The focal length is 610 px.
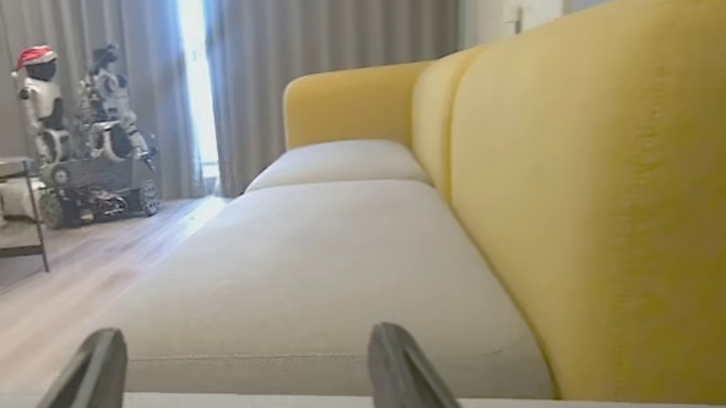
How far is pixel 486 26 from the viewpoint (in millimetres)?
2952

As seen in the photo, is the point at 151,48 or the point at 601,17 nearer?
the point at 601,17

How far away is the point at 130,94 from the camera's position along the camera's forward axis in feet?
12.456

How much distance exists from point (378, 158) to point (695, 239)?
1632mm

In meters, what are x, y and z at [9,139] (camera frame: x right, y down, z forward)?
(-2.349, -0.467, 3.784)

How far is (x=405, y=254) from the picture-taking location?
912mm

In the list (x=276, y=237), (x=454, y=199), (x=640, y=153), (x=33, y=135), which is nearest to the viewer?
(x=640, y=153)

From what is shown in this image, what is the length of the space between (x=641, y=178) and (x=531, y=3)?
174.4 cm

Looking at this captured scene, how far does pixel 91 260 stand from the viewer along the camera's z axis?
241.1cm

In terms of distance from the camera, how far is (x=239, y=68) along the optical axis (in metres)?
3.786

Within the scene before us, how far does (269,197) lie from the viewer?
4.799 ft

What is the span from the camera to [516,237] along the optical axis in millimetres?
865

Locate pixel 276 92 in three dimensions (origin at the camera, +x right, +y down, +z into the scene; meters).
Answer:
(-0.535, -0.679, 3.808)

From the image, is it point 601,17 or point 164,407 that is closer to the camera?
point 164,407

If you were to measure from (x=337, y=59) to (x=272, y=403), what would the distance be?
11.380ft

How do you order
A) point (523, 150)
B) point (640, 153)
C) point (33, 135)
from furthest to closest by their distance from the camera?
point (33, 135), point (523, 150), point (640, 153)

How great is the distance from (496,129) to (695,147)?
20.08 inches

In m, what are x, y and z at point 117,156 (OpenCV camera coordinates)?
(-1.417, -0.294, 3.396)

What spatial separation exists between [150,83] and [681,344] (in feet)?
12.169

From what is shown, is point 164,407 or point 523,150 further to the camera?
point 523,150

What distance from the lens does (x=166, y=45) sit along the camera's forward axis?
12.348 feet

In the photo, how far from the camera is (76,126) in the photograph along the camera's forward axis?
3459 millimetres

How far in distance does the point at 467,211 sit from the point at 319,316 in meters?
0.709
